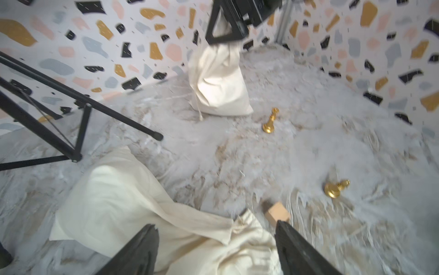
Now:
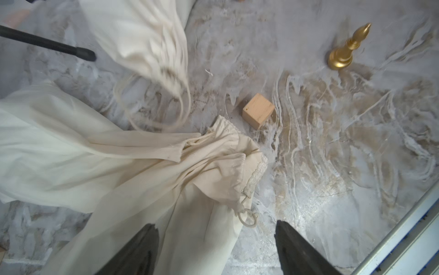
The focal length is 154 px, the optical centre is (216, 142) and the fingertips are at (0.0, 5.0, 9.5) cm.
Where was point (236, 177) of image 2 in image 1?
[266, 269]
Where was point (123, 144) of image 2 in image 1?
[185, 218]
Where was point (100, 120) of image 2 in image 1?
[161, 190]
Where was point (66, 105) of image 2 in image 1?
[146, 175]
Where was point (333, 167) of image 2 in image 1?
out of view
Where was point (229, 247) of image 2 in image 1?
out of view
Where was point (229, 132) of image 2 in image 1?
[256, 226]
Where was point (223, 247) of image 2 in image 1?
out of view
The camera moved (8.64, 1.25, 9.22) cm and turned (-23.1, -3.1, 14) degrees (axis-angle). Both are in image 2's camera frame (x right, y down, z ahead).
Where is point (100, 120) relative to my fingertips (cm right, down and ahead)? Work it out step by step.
Same point in image 1: (161, 190)
Lens distortion: small
Without the rotation = (161, 190) rotated by (23.1, 3.1, -14) degrees = (178, 137)
Shift in x = 178 - 100 = 78 px
Pixels from centre = 178 - 216 = -38 px
Depth = (focal length × move right - pixels from centre × move ahead) / shift = (154 × 8.64 - (-38) × 9.22) / 78 = (1330.56 - (-350.36)) / 78 = 1680.92 / 78 = 21.6 cm
Right of the camera ≈ -16.4 cm
Down from the camera ≈ -2.9 cm
Offset = (right, down, depth) - fingertips = (-16.4, -2.9, 21.6) - (0.0, 5.0, 9.5) = (-16.4, -7.9, 12.1) cm
Is that point where the fingertips would close? no
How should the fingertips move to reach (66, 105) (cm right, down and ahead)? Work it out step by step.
Same point in image 1: (146, 175)
Lens distortion: small
Without the rotation = (146, 175) rotated by (23.1, 3.1, -14) degrees = (159, 127)
Shift in x = 159 - 66 = 93 px
Pixels from centre = 159 - 216 = -57 px
Depth = (focal length × move right - pixels from centre × move ahead) / shift = (154 × 8.64 - (-57) × 9.22) / 93 = (1330.56 - (-525.54)) / 93 = 1856.1 / 93 = 20.0 cm
Right of the camera ≈ -19.5 cm
Down from the camera ≈ -4.6 cm
Offset = (right, down, depth) - fingertips = (-19.5, -4.6, 20.0) - (0.0, 5.0, 9.5) = (-19.5, -9.6, 10.5) cm
Is that point where the fingertips would close? no
